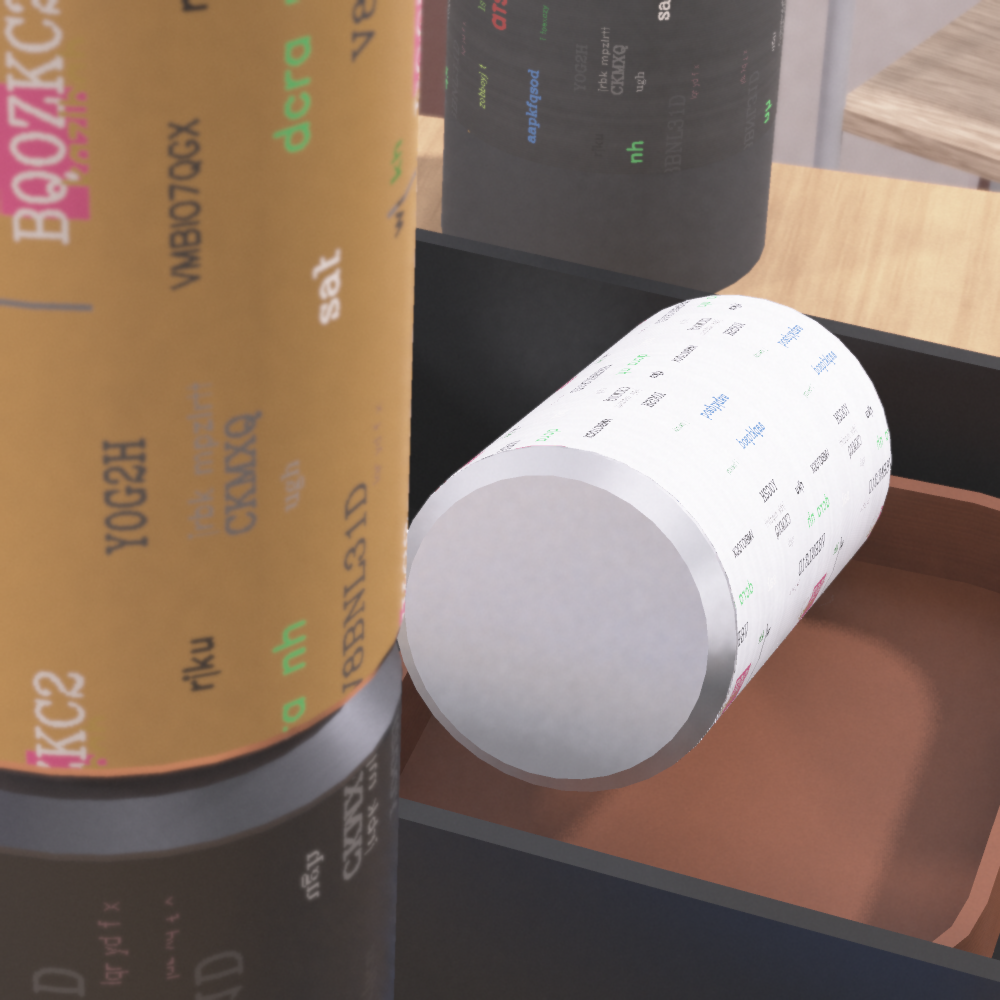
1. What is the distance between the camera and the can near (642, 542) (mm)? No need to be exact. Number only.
630
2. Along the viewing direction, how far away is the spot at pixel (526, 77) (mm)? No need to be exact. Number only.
898
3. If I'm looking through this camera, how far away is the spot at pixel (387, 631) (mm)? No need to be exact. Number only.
387
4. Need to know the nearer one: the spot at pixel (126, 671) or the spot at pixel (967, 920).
spot at pixel (126, 671)
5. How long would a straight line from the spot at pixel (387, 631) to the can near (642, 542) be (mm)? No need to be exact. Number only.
246
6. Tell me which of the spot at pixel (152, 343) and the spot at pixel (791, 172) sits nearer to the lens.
spot at pixel (152, 343)
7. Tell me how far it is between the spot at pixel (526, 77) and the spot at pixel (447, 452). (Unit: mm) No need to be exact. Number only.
120
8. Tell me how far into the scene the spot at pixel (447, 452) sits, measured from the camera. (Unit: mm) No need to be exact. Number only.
827
